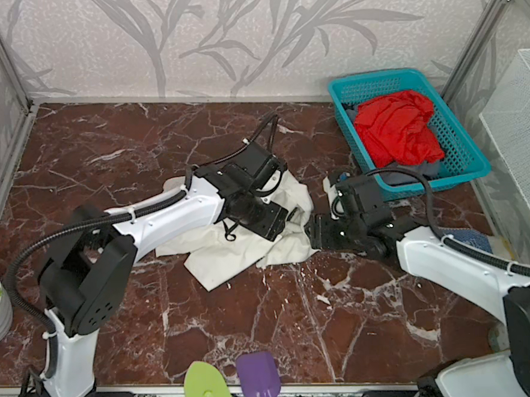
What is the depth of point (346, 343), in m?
0.83
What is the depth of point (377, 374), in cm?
79.7
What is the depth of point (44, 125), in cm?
119.0
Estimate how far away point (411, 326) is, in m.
0.85
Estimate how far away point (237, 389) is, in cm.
78.2
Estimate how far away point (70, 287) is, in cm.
49.7
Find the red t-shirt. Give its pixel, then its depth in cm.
(393, 130), 103.1 cm
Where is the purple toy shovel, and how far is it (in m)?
(259, 372), 0.790 m
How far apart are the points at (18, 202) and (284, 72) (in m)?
0.76
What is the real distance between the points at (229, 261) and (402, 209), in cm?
42.2
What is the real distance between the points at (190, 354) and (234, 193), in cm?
36.7
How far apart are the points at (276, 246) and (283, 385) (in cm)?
25.5
